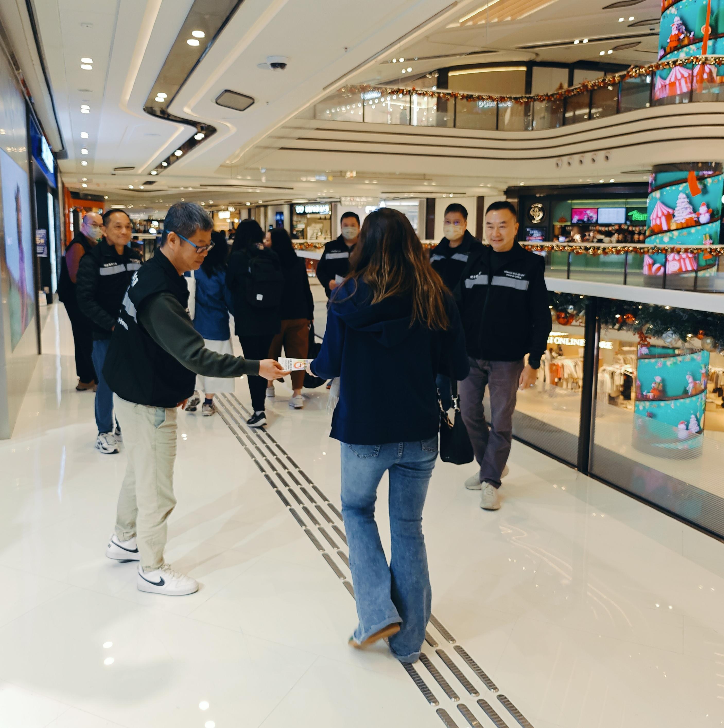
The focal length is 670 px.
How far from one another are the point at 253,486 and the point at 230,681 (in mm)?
1807

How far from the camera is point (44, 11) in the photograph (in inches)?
211

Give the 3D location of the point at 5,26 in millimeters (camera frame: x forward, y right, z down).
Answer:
(5812, -3093, -2932)

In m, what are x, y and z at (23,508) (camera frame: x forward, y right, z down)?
(3.54, -1.79, 0.76)

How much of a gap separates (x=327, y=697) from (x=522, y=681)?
0.63 meters

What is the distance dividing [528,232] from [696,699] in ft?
75.0

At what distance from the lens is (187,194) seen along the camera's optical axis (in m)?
32.8

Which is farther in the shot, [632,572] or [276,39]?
[276,39]

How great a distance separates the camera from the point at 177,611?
2.58 meters

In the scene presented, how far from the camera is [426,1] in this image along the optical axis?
17.1 feet

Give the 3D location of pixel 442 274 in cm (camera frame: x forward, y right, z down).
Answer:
(446, 53, -59)

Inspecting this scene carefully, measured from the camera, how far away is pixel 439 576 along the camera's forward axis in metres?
2.88

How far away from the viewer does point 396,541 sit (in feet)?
7.39

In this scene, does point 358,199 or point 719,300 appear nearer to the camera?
point 719,300

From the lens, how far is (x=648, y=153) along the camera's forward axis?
612 inches

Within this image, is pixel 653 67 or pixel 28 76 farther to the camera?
pixel 653 67

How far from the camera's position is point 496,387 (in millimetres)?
3637

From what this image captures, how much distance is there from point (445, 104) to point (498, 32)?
2384 mm

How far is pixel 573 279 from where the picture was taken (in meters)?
5.48

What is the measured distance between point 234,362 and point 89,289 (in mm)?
2238

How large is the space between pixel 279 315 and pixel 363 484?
3.40 meters

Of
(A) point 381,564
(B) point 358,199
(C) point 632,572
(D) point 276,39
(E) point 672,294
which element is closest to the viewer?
(A) point 381,564

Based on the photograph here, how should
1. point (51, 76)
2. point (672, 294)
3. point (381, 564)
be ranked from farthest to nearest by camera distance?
1. point (51, 76)
2. point (672, 294)
3. point (381, 564)
